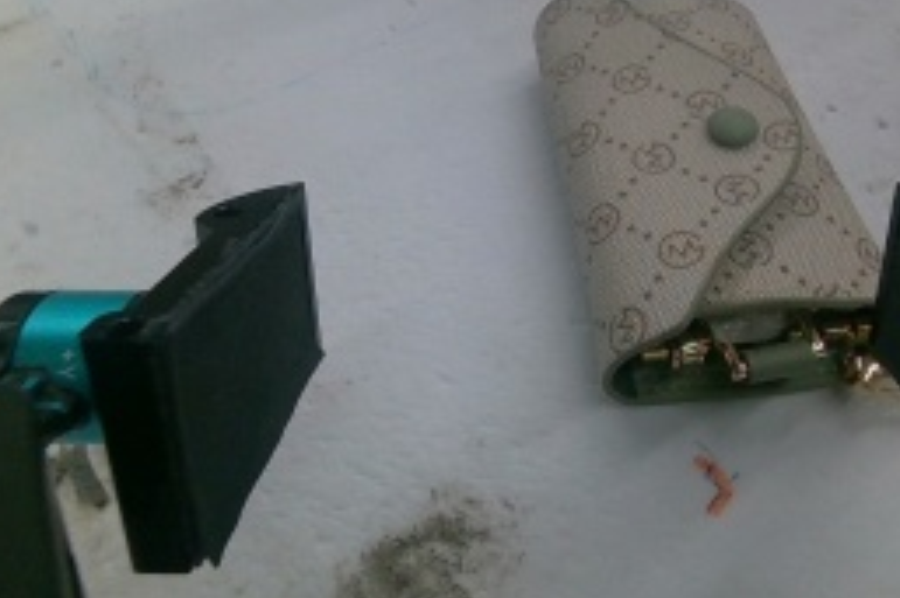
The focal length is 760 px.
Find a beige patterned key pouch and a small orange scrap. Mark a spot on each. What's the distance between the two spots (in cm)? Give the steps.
Beige patterned key pouch: at (726, 246), depth ≈ 13.8 cm
Small orange scrap: at (705, 463), depth ≈ 14.0 cm
Gap across the image ≈ 4.0 cm
Depth gap = 14.0 − 13.8 = 0.2 cm
Distance = √(gap across the image² + depth gap²) = √(4.0² + 0.2²) = 4.0 cm
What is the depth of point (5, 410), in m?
0.063
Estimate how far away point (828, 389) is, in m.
0.151
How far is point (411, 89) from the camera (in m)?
0.213
